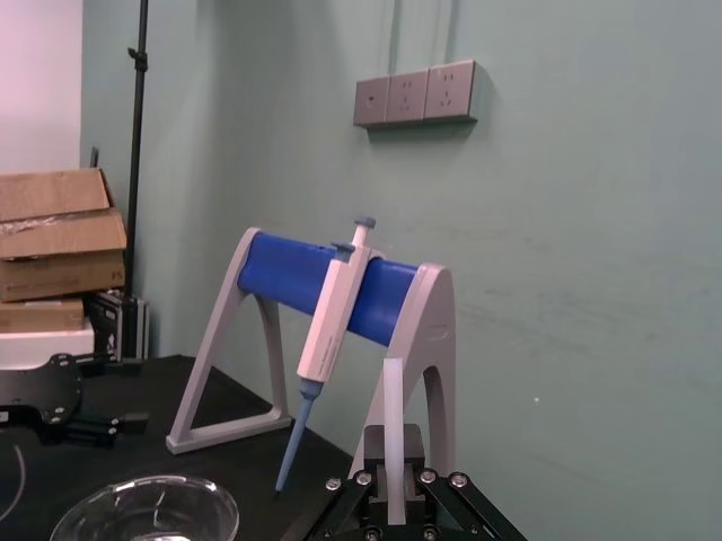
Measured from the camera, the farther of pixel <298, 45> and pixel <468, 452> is pixel <298, 45>.
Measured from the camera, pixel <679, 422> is 55.9 centimeters away.
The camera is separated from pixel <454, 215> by 77.7 centimeters.
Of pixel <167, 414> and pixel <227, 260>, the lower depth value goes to pixel <167, 414>.
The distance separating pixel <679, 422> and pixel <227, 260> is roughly 110.9 centimeters.
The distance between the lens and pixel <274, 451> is 55.6 centimeters.
